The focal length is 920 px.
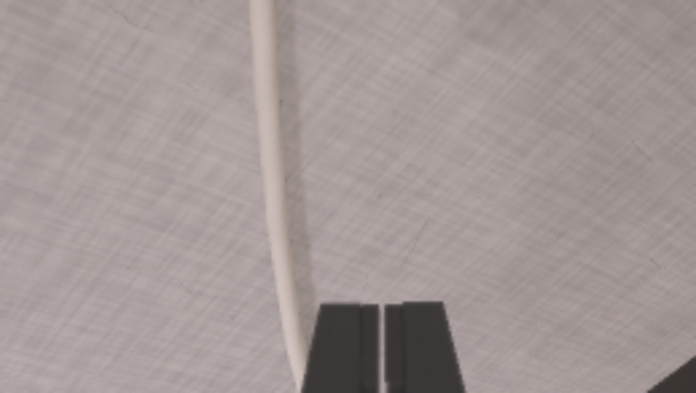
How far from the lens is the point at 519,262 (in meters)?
0.268

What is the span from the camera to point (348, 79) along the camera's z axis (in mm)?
208

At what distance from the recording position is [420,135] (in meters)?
0.224

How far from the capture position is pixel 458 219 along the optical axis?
249 millimetres
